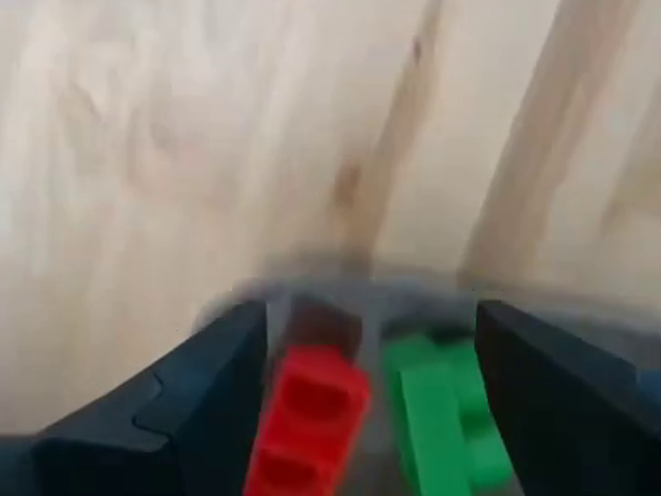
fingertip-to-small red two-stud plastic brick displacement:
0.4 in left, 2.6 in down and 2.5 in forward.
